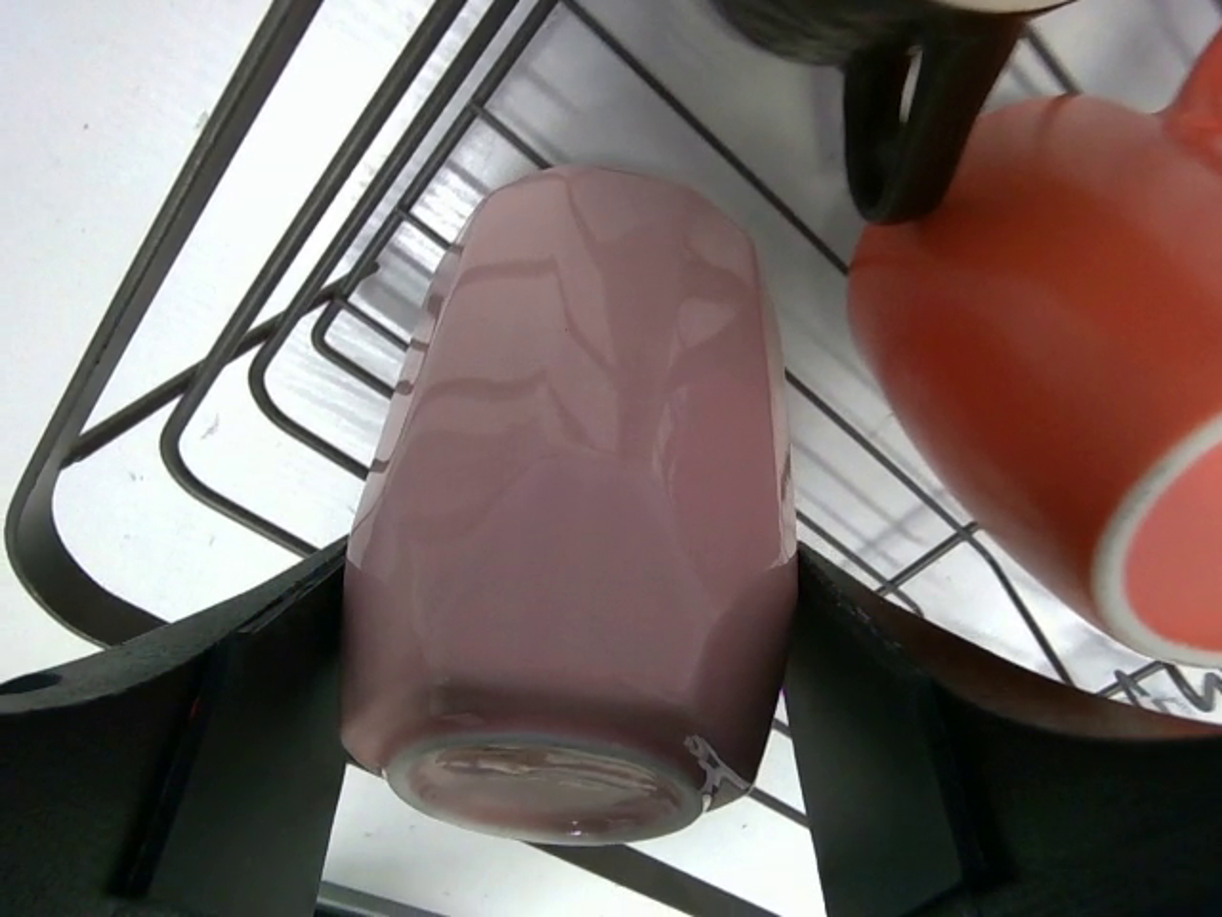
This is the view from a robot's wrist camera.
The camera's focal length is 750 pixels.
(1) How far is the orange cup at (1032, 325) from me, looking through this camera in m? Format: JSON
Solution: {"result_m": 0.122}
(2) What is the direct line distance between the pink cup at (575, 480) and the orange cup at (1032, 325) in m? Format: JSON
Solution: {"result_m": 0.080}
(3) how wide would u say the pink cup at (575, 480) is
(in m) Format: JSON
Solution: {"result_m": 0.069}
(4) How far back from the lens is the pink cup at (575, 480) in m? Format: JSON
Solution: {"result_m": 0.110}
